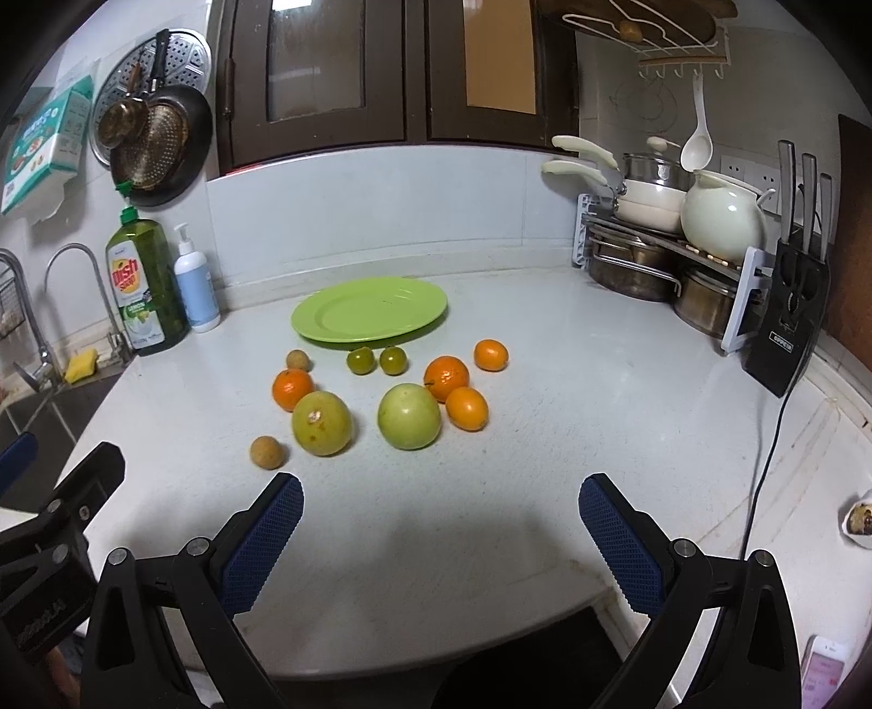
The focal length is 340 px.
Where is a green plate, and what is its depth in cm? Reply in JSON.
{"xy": [368, 308], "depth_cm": 48.0}
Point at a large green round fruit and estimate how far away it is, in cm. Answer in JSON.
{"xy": [410, 419], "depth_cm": 24.1}
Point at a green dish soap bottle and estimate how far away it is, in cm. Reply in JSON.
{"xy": [164, 321], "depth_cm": 40.3}
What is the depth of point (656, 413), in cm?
28.4
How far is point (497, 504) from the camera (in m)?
0.22
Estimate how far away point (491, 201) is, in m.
0.58
